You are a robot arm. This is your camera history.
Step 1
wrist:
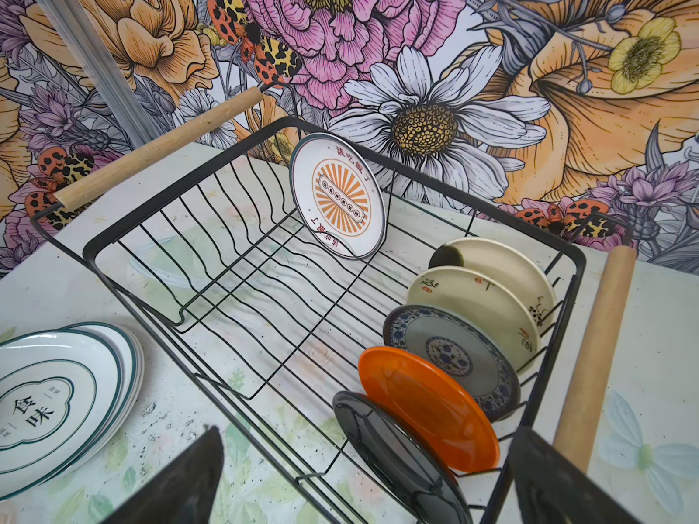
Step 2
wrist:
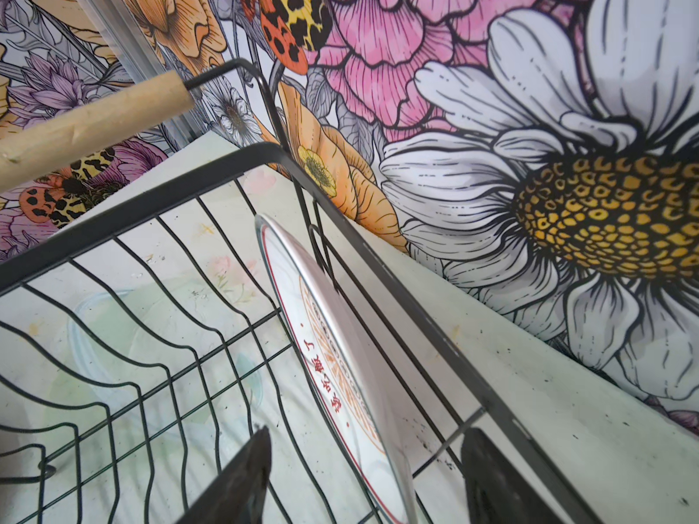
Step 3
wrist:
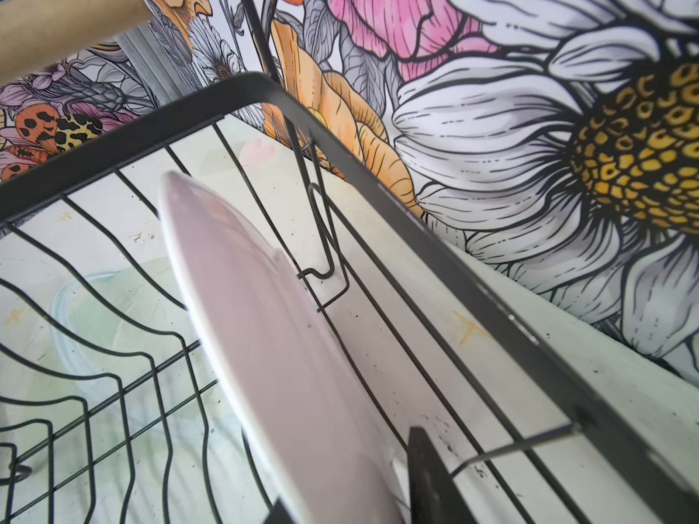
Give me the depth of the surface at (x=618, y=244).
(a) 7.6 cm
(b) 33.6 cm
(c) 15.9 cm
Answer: c
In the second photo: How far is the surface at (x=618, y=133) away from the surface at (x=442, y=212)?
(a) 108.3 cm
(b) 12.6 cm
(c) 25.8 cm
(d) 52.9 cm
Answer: b
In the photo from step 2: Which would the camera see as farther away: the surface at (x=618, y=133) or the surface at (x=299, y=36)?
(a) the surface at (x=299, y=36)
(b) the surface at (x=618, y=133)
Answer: a
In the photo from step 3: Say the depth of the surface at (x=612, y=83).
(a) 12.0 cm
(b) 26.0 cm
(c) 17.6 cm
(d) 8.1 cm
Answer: a
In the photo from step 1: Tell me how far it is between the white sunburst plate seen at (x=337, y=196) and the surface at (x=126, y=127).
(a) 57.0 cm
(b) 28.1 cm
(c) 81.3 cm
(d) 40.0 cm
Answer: a
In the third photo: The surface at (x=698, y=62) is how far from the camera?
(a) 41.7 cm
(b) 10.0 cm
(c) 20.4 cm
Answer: b
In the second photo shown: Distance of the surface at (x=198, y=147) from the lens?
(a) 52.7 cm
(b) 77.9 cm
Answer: a
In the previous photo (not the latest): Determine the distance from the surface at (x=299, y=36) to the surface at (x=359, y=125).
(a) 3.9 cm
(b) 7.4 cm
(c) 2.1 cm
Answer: b
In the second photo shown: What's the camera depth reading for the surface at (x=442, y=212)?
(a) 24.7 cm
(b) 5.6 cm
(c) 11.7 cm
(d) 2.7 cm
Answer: a
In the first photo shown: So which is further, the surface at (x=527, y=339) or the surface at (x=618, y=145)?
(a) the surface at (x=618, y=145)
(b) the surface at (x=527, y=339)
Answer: a
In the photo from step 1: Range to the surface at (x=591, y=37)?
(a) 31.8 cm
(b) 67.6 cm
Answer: a
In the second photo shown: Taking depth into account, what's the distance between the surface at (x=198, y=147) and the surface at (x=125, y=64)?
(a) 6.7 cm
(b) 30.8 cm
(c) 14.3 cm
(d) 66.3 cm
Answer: c
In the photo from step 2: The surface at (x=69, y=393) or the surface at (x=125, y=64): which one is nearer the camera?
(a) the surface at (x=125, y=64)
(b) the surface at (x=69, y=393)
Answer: b
